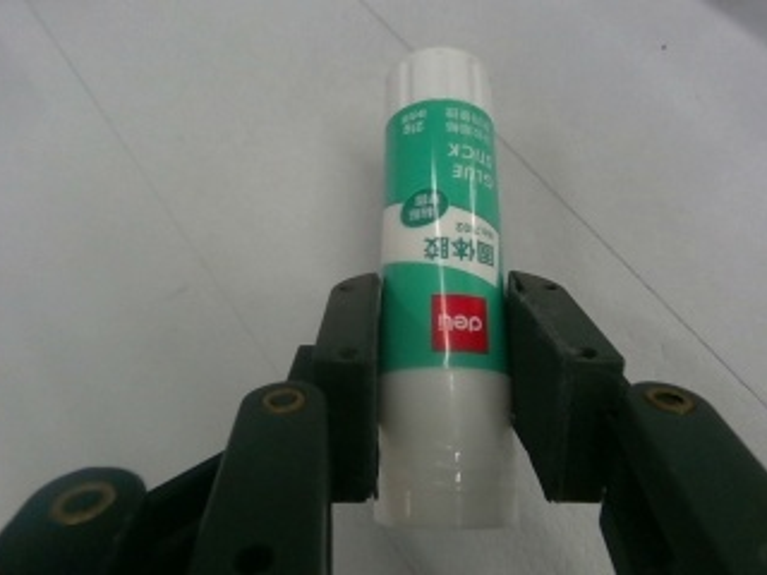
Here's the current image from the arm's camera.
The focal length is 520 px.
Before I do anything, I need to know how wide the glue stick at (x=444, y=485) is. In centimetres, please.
2.0 centimetres

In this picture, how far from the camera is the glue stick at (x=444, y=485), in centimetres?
7.8 centimetres

